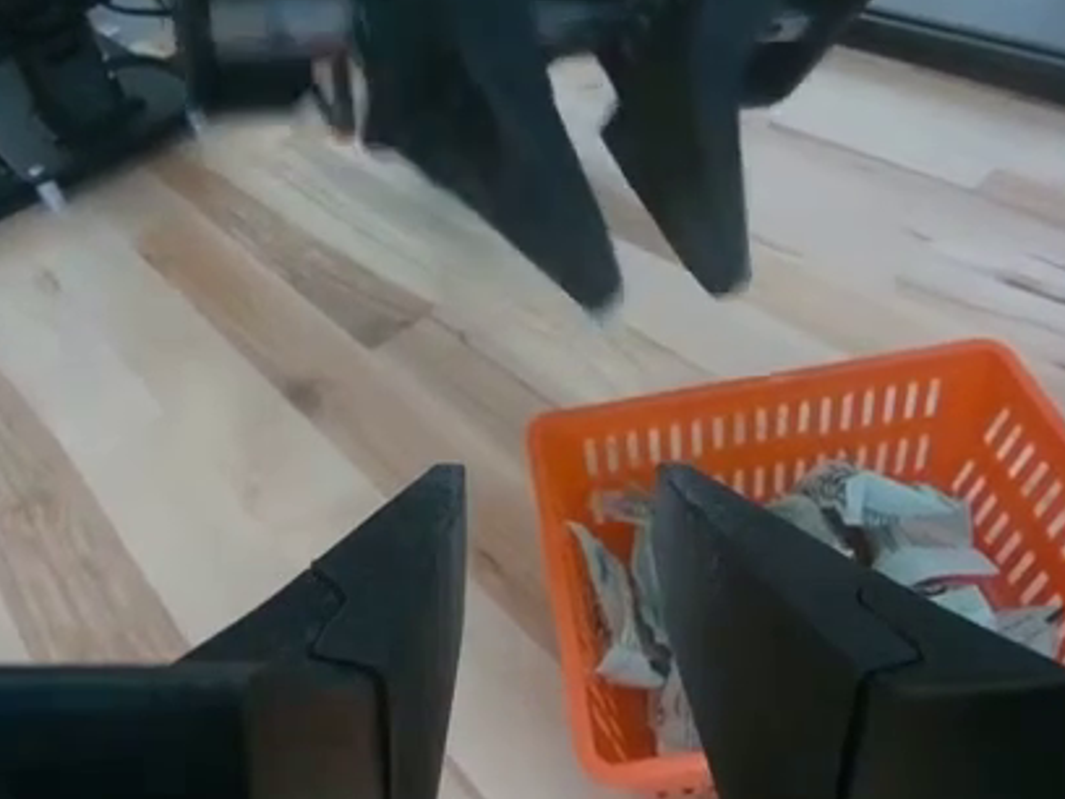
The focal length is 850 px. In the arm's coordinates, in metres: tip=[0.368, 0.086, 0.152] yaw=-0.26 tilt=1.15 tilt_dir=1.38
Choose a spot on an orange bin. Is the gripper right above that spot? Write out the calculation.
Orange bin: at (938, 413)
Where the gripper would land: (604, 794)
Offset right in the picture ≈ 0.119 m
Offset up in the picture ≈ 0.118 m
Picture right, in the arm's axes = (cos(yaw), sin(yaw)) = (cos(-0.26), sin(-0.26)) = (0.966, -0.257)
Picture up, in the arm's axes = (-sin(yaw), cos(yaw)) = (0.257, 0.966)
Move = offset right × picture right + offset up × picture up = 0.119 × (0.966, -0.257) + 0.118 × (0.257, 0.966) = (0.145, 0.083) m
Target = tip + move = (0.368, 0.086) + (0.145, 0.083) = (0.513, 0.169) m
Distance to move = √(0.145² + 0.083²) = 0.167 m
Lined up (within 0.02 m)? 0.167 ≥ 0.02, so no
